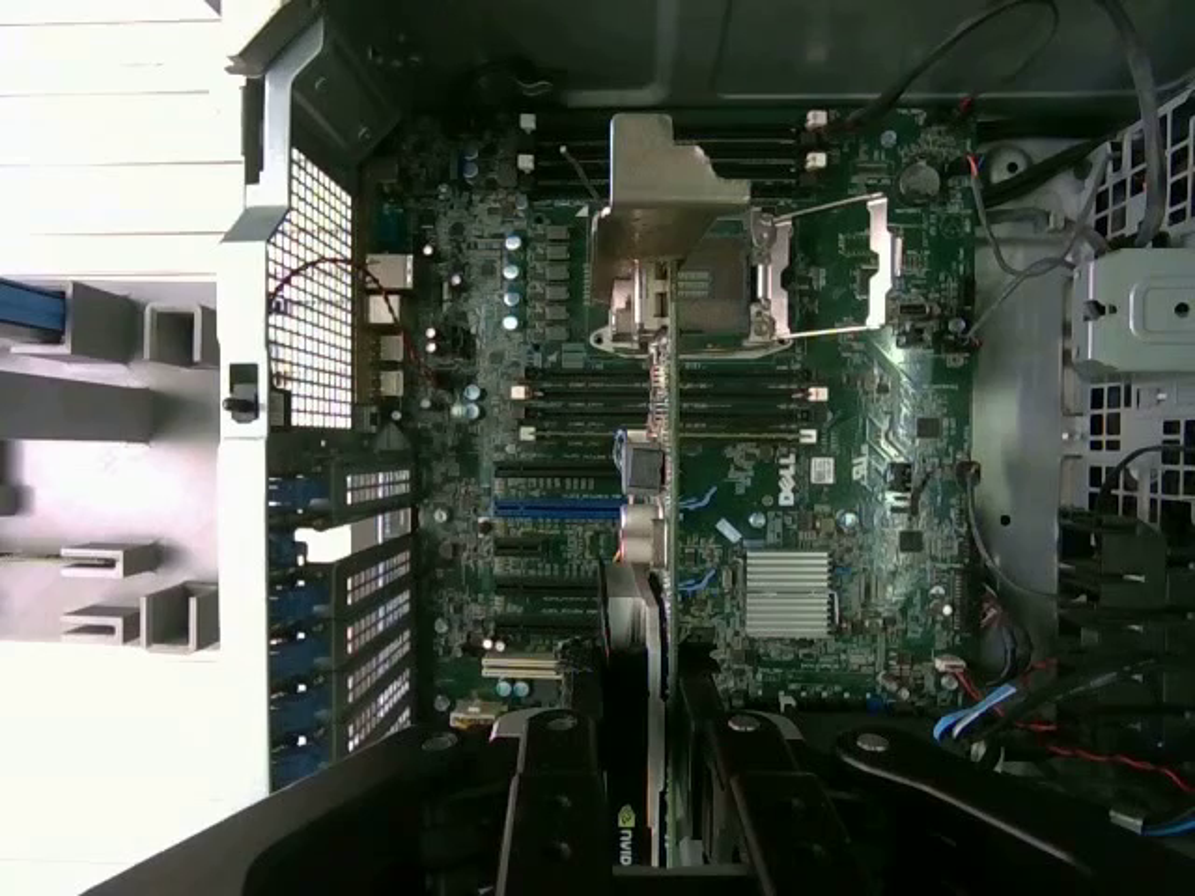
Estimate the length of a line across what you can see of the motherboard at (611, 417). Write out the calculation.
Real span ≈ 29.6 cm
Edges: (395, 422), (970, 411)
Span in pixels = √((970 − 395)² + (422 − 411)²) = 575 px
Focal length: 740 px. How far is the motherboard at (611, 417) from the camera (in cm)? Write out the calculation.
Depth = focal length × real span ÷ span in pixels = 740 × 29.6 ÷ 575 = 38.1 cm
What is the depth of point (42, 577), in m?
0.420
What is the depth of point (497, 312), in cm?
38.3
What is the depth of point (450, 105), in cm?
37.5
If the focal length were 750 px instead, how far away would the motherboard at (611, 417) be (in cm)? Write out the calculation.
Depth = focal length × real span ÷ span in pixels = 750 × 29.6 ÷ 575 = 38.6 cm
